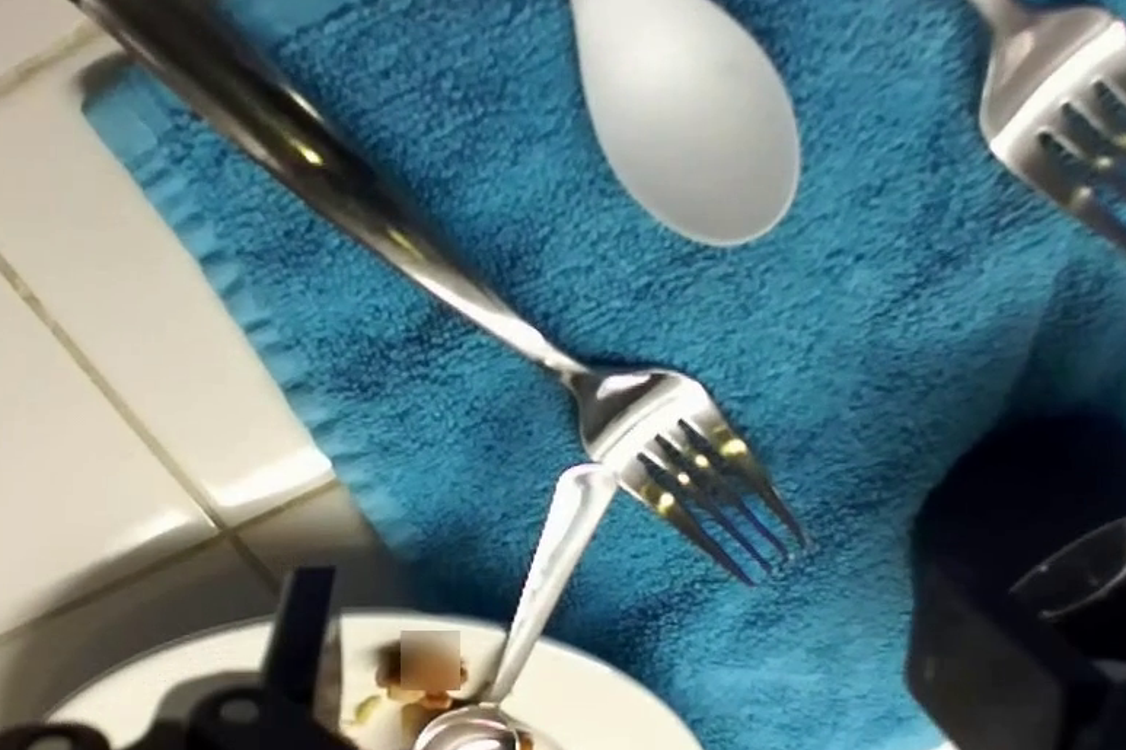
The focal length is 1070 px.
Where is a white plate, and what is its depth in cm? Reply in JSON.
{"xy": [600, 724], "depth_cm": 28.7}
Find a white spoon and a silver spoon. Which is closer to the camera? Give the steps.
White spoon: pixel (685, 86), depth ~ 19.7 cm
Silver spoon: pixel (463, 749), depth ~ 29.2 cm
Depths: 19.7 < 29.2
Answer: white spoon
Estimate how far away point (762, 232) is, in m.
0.212
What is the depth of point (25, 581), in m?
0.269
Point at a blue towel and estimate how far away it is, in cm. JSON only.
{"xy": [930, 312], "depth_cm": 23.5}
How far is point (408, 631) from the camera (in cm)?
26.0
